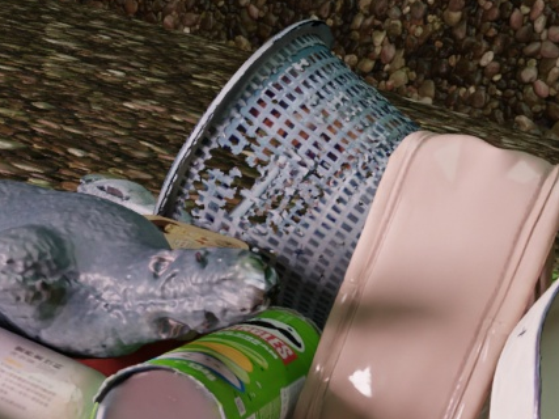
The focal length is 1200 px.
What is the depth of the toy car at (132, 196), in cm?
114.8
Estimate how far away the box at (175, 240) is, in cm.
80.0
